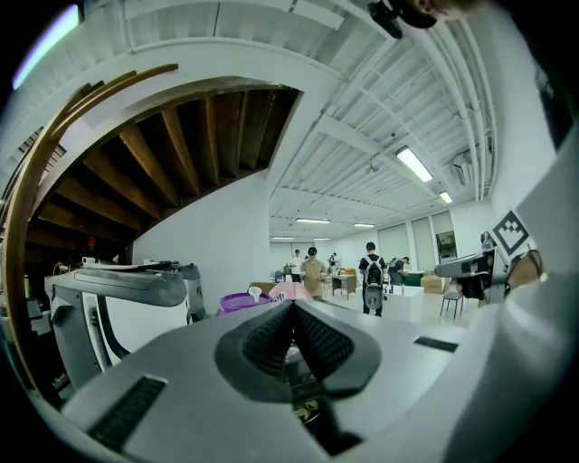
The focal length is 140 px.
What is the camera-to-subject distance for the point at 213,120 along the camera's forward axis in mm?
815

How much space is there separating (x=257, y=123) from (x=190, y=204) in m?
1.219

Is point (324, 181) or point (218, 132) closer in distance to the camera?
point (218, 132)

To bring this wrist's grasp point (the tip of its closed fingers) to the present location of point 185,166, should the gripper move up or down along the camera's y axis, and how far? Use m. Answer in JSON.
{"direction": "up", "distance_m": 0.639}

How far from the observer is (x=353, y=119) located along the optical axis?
1.212m

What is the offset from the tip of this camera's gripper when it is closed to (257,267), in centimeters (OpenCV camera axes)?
(-44.3, 41.5, 167.8)

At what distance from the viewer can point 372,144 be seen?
1.448 meters

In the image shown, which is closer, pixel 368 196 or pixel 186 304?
pixel 186 304

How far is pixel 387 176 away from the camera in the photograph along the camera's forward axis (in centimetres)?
226.8

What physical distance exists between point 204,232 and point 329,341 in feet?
5.899

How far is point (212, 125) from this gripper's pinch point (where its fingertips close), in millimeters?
1285

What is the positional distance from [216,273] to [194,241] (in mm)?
467

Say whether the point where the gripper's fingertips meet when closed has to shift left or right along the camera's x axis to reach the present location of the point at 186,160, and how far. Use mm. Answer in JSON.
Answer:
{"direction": "left", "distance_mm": 910}

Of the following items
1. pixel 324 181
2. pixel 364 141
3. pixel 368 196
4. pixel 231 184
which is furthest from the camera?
pixel 368 196

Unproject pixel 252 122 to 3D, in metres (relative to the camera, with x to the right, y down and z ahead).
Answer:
(-0.345, -1.045, 1.057)

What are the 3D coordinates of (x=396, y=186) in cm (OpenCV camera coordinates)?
(248.8, -107.2, 259.6)

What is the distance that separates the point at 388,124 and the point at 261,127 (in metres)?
1.510

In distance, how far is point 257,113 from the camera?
969 mm

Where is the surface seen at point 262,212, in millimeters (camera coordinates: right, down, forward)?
(-387, -289, 1942)

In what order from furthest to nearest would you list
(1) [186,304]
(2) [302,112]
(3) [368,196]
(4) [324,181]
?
(3) [368,196]
(4) [324,181]
(2) [302,112]
(1) [186,304]

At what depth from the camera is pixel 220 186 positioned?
1599mm

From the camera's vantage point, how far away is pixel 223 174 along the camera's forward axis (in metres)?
1.579

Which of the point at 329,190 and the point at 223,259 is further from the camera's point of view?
the point at 329,190

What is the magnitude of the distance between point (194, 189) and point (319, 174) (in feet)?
6.608

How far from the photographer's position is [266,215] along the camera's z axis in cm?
196.8

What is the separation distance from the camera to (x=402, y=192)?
9.238 feet

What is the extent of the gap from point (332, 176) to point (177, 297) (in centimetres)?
270.6
